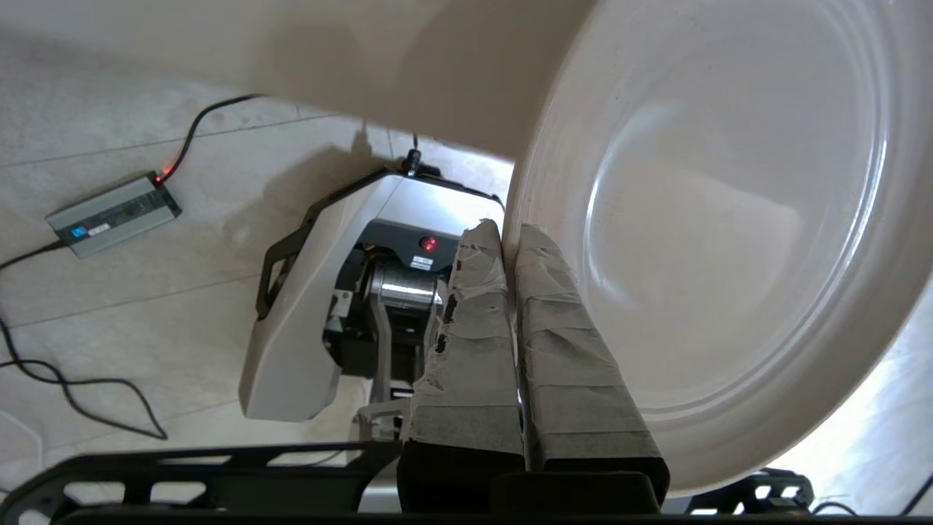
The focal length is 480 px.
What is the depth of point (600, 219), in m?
0.159
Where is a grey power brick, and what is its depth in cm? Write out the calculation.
Location: (134, 206)
Opposite edges: (61, 239), (168, 192)
Span in pixels = √((168 − 61)² + (239 − 192)²) = 117 px
Actual span ≈ 22.6 cm
Depth = focal length × actual span ÷ span in pixels = 480 × 22.6 ÷ 117 = 92.7 cm
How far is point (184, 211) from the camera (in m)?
1.024
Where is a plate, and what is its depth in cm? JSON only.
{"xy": [724, 170], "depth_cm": 16.7}
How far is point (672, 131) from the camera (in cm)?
15.4
